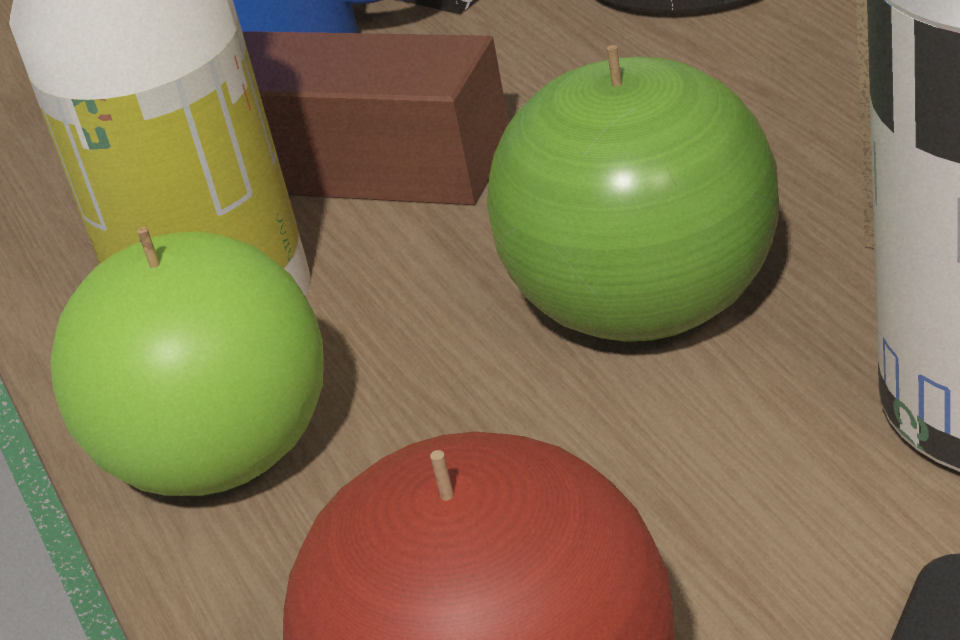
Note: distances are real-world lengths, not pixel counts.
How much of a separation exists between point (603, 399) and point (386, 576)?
14.0cm

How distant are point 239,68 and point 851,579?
0.20 metres

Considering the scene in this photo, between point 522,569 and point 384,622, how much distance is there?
0.03 metres

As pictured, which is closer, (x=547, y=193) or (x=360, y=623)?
(x=360, y=623)

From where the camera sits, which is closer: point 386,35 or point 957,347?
point 957,347

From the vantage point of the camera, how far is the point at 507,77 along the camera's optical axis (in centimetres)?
56.8

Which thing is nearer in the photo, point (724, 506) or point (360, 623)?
point (360, 623)

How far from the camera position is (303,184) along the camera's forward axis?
52.7cm

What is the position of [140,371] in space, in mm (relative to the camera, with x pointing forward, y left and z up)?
(390, 78, -12)

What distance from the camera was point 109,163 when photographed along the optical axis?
17.21 inches

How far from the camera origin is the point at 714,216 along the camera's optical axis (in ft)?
1.34

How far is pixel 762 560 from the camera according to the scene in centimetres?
38.1

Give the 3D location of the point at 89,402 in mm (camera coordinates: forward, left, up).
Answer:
(396, 91, -19)

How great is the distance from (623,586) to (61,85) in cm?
20.5

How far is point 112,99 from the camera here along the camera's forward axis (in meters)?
0.42

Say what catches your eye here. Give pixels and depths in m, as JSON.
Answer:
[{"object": "block", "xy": [381, 113], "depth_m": 0.499}]

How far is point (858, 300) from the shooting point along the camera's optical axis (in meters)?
0.45

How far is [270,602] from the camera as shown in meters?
0.40
